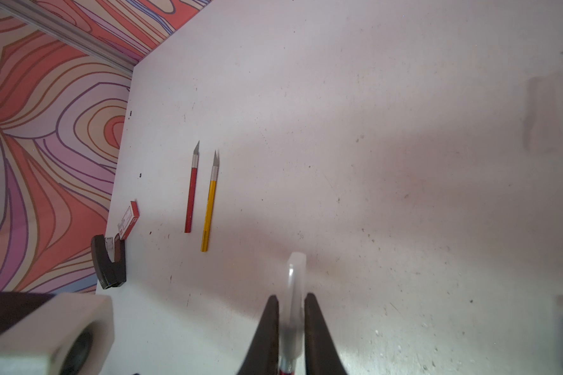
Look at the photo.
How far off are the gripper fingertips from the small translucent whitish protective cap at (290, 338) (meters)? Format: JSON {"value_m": 0.028}
